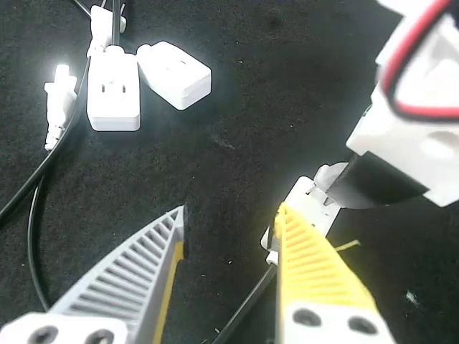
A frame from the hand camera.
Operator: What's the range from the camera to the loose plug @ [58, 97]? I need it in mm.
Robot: Around 202 mm
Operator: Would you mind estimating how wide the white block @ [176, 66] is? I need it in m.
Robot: Around 0.036 m
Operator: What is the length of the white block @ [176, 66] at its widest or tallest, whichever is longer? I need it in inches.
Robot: Around 2.3 in
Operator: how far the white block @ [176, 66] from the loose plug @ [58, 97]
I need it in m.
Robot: Around 0.077 m
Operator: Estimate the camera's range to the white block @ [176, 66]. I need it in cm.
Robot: Around 22.1 cm
